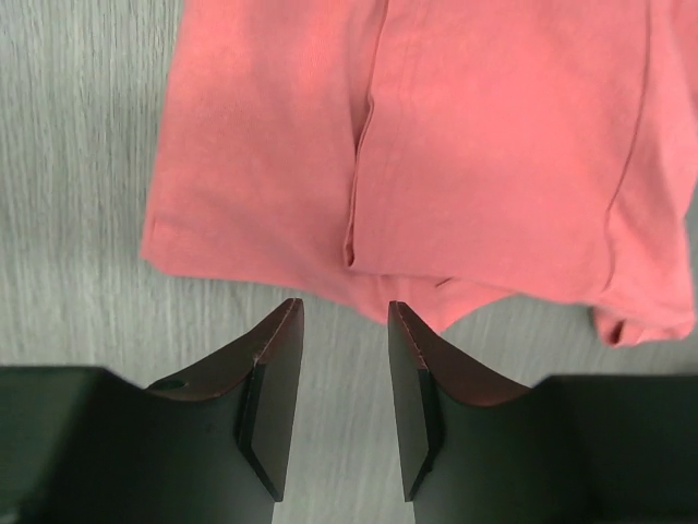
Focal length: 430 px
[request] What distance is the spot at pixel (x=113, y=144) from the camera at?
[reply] 17.8 cm.
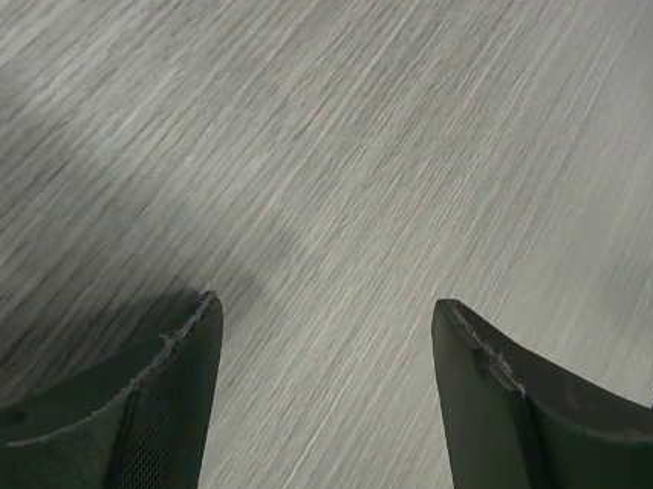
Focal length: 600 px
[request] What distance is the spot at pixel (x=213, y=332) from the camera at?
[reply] 14.1 cm.
